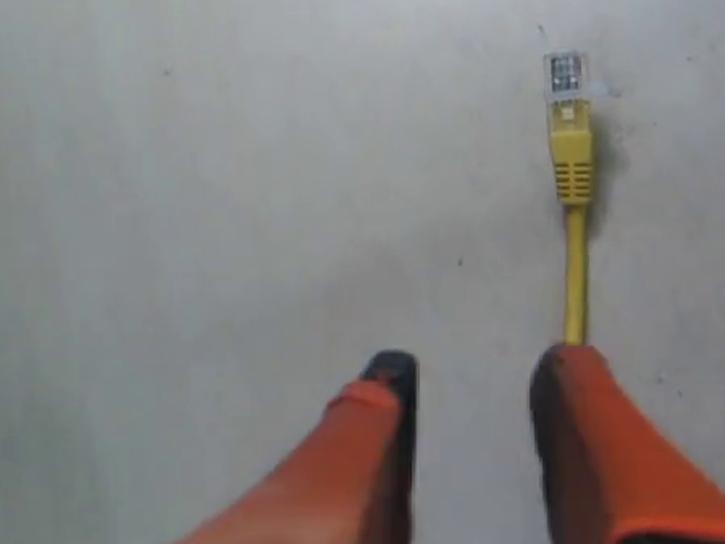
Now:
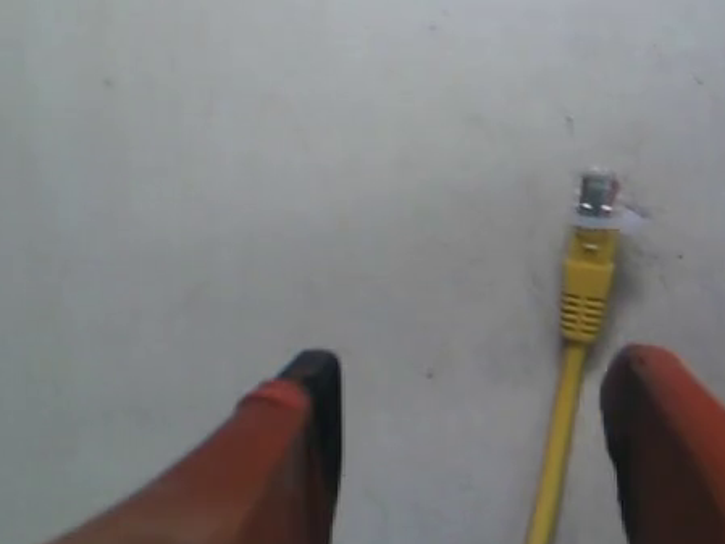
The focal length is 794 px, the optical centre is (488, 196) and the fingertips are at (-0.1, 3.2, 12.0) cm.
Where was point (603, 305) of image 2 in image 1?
[590, 169]
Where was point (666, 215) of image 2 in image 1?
[636, 91]
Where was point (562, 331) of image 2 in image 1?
[560, 198]
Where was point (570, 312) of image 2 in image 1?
[562, 180]
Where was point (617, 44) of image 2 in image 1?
out of view
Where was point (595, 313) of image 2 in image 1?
[584, 177]
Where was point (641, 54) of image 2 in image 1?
out of view
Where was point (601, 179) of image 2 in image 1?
[565, 57]
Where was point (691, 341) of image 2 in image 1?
[676, 192]
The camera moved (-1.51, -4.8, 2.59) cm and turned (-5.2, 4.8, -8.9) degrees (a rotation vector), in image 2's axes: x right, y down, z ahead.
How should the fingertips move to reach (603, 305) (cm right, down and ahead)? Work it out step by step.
In image 1: (590, 169)
Lens distortion: small
With the camera's turn undone = (590, 169) rotated by (5.2, -4.8, 8.9) degrees = (532, 108)
Shift in y = 108 − 305 = -197 px
Pixels from centre = 108 − 196 = -88 px
Depth = (focal length × move down − pixels from centre × move ahead) / shift = (794 × (-4.8) − (-88) × 2.59) / (-197) = (-3811.2 − (-227.92)) / (-197) = -3583.28 / (-197) = 18.2 cm
Right of the camera = (x − centre x) × depth / focal length = (603 − 488) × 18.2 / 794 = 2.6 cm
Down from the camera = (y − centre y) × depth / focal length = (305 − 196) × 18.2 / 794 = 2.5 cm
From the fingertips = (right, down, depth) − fingertips = (2.6, 2.5, 18.2) − (-0.1, 3.2, 12.0) = (2.7, -0.7, 6.2) cm
Between the fingers? no
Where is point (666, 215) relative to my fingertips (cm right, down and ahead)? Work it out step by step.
In image 1: (636, 91)
Lens distortion: small
With the camera's turn undone = (636, 91) rotated by (5.2, -4.8, 8.9) degrees = (590, 38)
Shift in y = 38 − 215 = -177 px
Pixels from centre = 38 − 196 = -158 px
Depth = (focal length × move down − pixels from centre × move ahead) / shift = (794 × (-4.8) − (-158) × 2.59) / (-177) = (-3811.2 − (-409.22)) / (-177) = -3401.98 / (-177) = 19.2 cm
Right of the camera = (x − centre x) × depth / focal length = (666 − 488) × 19.2 / 794 = 4.3 cm
Down from the camera = (y − centre y) × depth / focal length = (215 − 196) × 19.2 / 794 = 0.5 cm
From the fingertips = (right, down, depth) − fingertips = (4.3, 0.5, 19.2) − (-0.1, 3.2, 12.0) = (4.4, -2.7, 7.2) cm
Between the fingers? no
